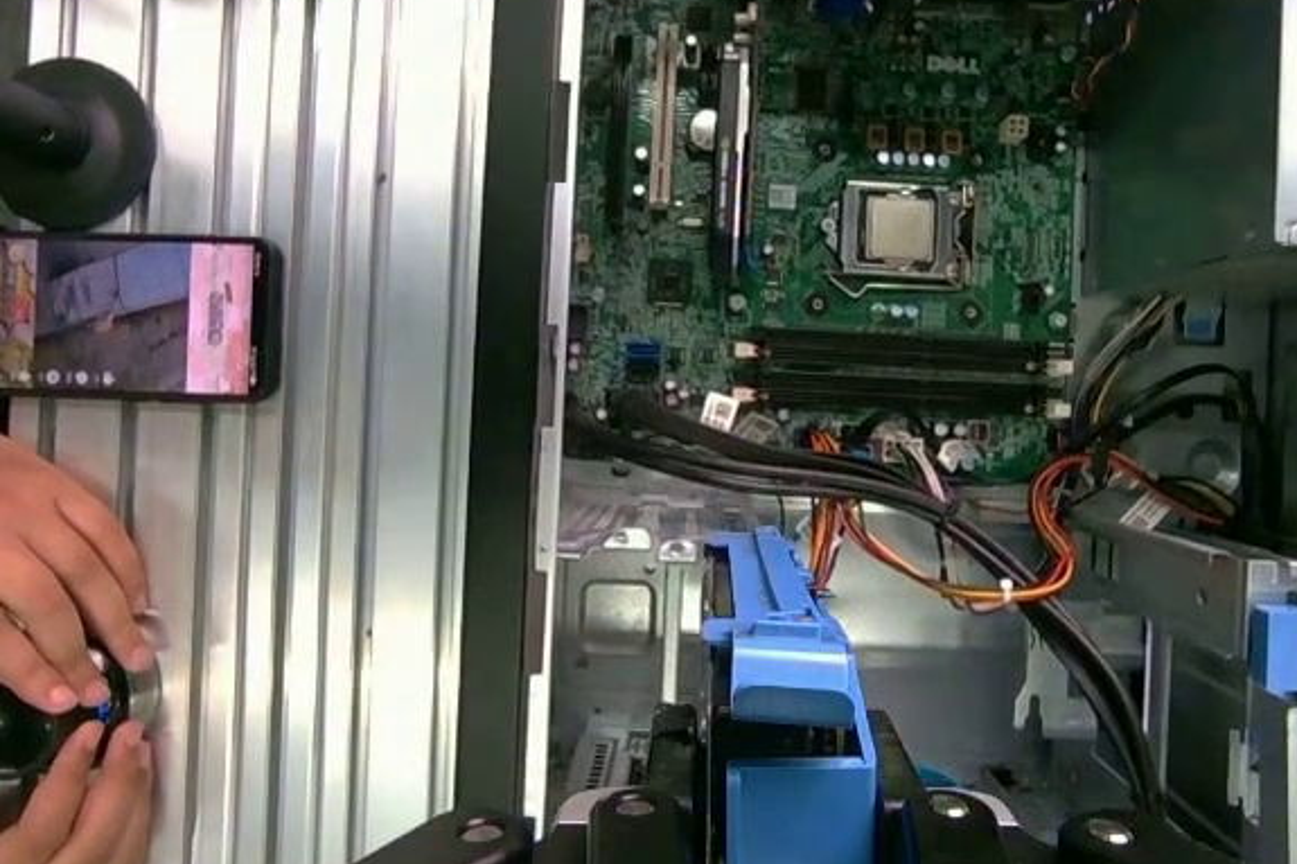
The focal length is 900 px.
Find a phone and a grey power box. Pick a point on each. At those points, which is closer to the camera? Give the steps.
Phone: pixel (107, 314), depth ≈ 42.2 cm
Grey power box: pixel (1271, 109), depth ≈ 29.9 cm
Depths: 29.9 < 42.2
Answer: grey power box
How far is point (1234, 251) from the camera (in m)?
0.316
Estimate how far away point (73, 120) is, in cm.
41.6
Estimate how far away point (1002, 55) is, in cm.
43.4
